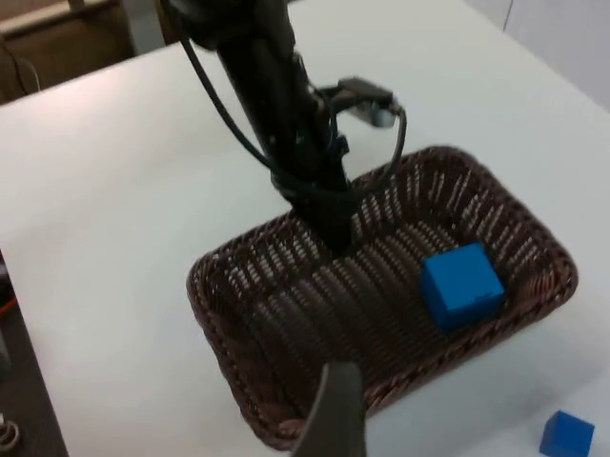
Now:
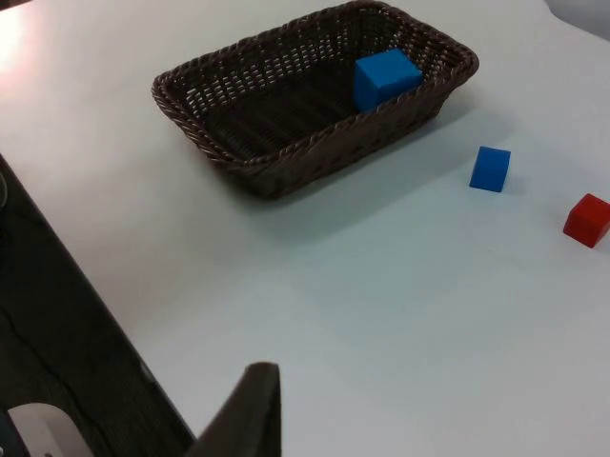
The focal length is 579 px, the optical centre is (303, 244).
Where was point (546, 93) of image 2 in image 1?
out of view
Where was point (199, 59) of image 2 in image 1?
[243, 236]
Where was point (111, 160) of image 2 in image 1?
[139, 339]
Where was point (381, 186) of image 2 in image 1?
[435, 430]
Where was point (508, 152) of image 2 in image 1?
[592, 426]
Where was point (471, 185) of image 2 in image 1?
[542, 451]
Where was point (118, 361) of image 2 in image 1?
hidden
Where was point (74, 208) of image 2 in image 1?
[90, 409]
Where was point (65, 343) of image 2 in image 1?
hidden
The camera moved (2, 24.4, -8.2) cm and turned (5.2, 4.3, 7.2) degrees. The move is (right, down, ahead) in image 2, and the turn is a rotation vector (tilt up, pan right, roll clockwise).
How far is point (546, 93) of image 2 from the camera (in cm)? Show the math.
Match in image 1: out of view, so can't triangulate
Estimated depth ≈ 65.7 cm
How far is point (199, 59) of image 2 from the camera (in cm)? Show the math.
Match in image 1: (243, 236)
Lens distortion: small
With the camera's turn undone = (243, 236) rotated by (-5.2, -4.3, -7.2) degrees = (201, 299)
Shift in y = 299 - 59 = 240 px
Pixels from centre = 299 - 244 = 55 px
Depth = (focal length * move down - pixels from centre * move ahead) / shift = (579 * 24.4 - 55 * (-8.2)) / 240 = (14127.6 - (-451)) / 240 = 14578.6 / 240 = 60.7 cm
